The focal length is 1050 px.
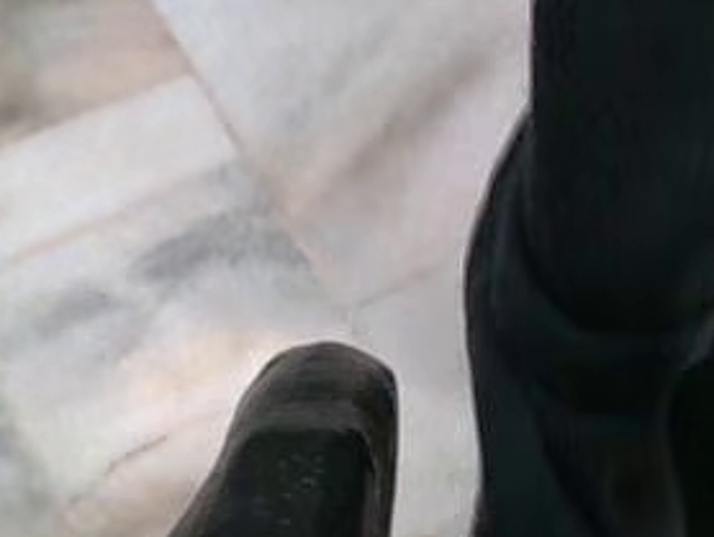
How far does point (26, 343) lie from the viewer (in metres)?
0.906

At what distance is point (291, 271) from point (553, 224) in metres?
0.797

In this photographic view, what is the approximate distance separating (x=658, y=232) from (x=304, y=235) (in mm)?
816

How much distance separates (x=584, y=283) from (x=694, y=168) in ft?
0.052

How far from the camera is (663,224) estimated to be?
3.41 inches

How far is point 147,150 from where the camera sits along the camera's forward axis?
0.968 m

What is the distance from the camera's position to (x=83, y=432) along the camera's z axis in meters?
0.859

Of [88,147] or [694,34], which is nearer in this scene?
[694,34]

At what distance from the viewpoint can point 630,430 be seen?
9.7 centimetres

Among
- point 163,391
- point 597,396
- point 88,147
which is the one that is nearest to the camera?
point 597,396

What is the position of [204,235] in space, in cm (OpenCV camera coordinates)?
(-13.0, -2.8, 91.8)

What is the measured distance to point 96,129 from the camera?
988 millimetres

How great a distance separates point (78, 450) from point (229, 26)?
42.2cm

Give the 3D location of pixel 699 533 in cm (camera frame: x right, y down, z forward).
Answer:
(2.7, 2.1, 7.9)

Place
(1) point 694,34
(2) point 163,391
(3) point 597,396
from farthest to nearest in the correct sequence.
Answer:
(2) point 163,391 → (3) point 597,396 → (1) point 694,34

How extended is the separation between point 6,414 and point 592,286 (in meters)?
0.855

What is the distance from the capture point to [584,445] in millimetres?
101

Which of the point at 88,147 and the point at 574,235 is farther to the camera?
the point at 88,147

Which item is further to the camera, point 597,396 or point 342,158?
point 342,158

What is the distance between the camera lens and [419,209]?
88.9 cm

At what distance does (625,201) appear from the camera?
0.285 feet

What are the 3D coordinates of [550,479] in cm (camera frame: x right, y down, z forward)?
(2.0, 2.2, 10.5)
